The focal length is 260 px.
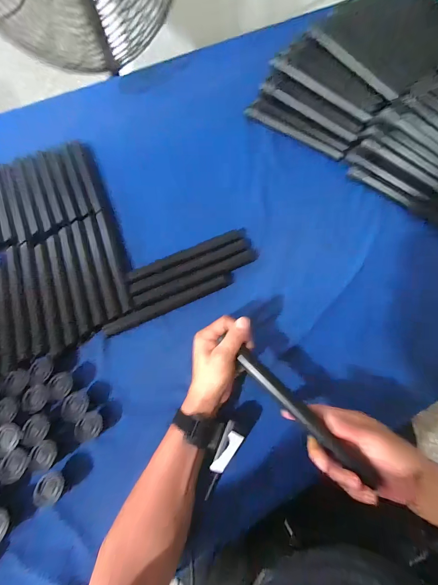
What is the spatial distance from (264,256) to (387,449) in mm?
337

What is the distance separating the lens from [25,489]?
1.104 ft

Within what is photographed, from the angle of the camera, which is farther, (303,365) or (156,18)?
(156,18)

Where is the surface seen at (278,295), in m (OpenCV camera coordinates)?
(0.107, 0.005, 0.468)

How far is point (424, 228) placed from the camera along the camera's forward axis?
506mm

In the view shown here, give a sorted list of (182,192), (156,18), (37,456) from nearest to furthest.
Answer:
(37,456)
(182,192)
(156,18)

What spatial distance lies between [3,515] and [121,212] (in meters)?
0.492

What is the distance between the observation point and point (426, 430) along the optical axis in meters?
1.015

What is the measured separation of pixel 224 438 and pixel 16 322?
0.379 meters

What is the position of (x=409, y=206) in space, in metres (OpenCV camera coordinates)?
(0.381, -0.171, 0.517)

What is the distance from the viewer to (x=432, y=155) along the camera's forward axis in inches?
19.91

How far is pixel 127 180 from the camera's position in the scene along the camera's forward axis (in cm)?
57.1

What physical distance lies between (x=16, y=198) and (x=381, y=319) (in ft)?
2.466

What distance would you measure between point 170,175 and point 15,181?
0.337m

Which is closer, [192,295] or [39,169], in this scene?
[192,295]

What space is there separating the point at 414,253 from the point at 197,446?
19.87 inches

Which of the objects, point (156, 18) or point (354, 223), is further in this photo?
point (156, 18)

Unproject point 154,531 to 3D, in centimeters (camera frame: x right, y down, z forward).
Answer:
(-7.3, 27.2, 29.5)

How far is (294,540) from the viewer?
370 mm

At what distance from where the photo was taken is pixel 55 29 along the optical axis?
0.531m

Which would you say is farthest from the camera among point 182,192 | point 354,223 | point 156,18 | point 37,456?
point 156,18

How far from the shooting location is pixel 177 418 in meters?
0.339

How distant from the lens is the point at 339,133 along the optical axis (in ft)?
1.841
